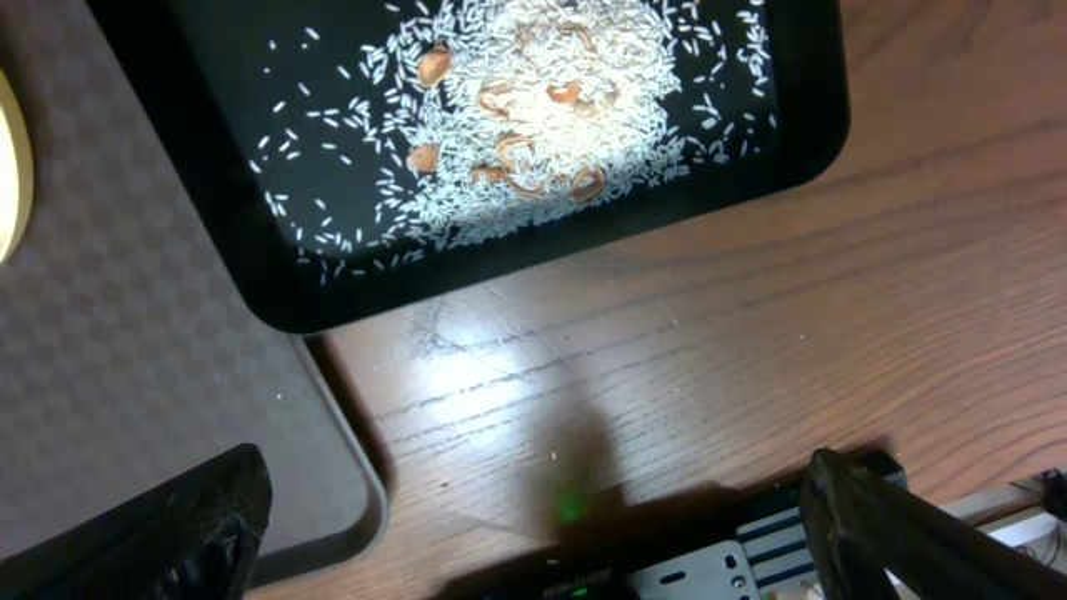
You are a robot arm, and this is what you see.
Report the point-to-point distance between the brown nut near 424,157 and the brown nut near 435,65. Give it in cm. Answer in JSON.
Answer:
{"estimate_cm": 4.1}
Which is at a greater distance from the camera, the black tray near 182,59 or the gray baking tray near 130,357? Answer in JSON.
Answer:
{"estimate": "gray baking tray"}
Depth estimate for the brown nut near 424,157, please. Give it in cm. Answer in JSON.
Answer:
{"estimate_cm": 25.8}
